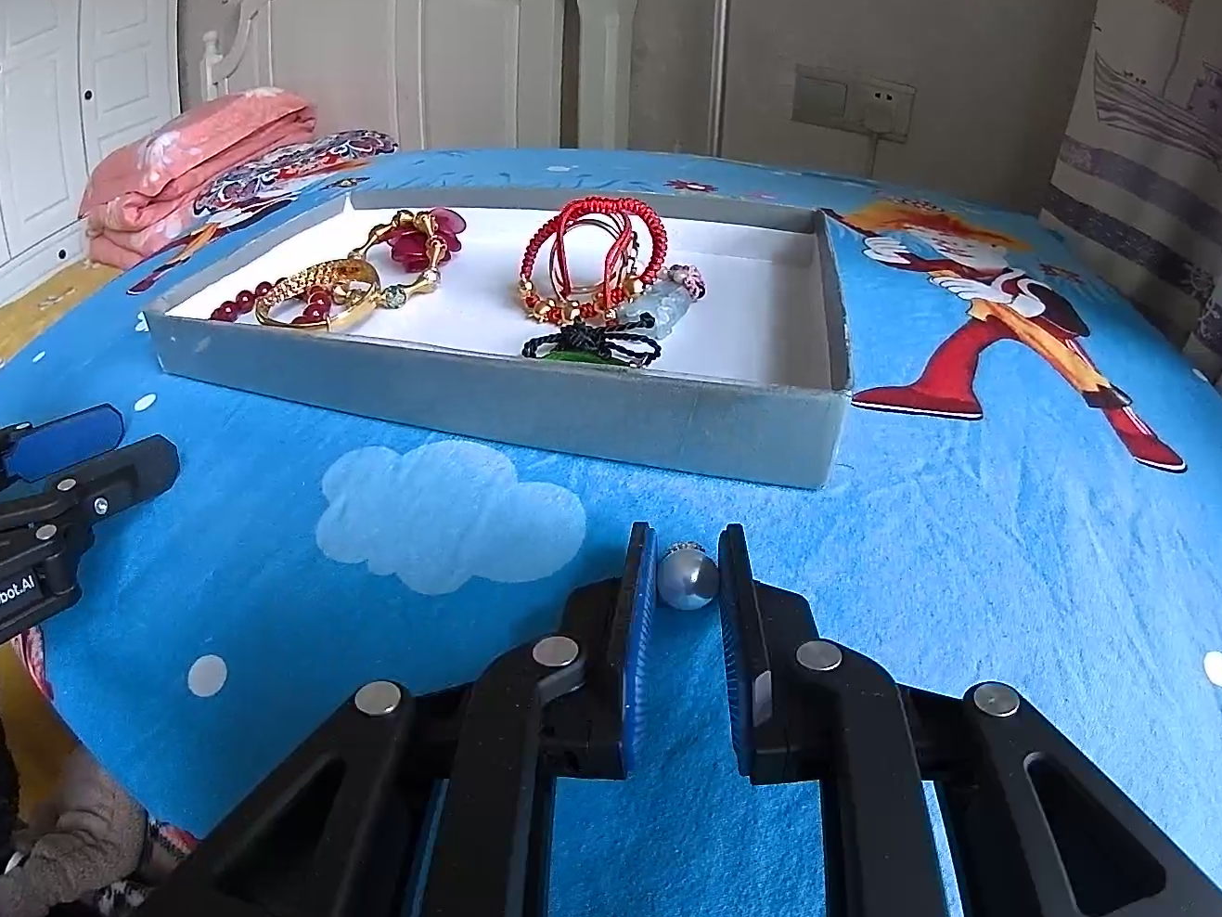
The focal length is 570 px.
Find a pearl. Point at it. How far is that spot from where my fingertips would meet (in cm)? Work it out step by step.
Where the fingertips would meet: at (691, 563), depth ≈ 12.9 cm
Pearl: at (685, 572), depth ≈ 11.8 cm
Ahead = object depth - fingertip depth = 11.8 - 12.9 = -1.1 cm
Right of the fingertips ≈ -0.2 cm
Down from the fingertips ≈ -0.1 cm
Straight-line distance = sqrt(ahead^2 + right^2 + down^2) = sqrt((-1.1)^2 + (-0.2)^2 + (-0.1)^2) = 1.1 cm
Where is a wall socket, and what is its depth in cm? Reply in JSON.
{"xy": [834, 98], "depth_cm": 72.6}
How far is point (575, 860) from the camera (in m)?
0.074
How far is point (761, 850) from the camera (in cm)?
7.7
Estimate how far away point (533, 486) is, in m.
0.151
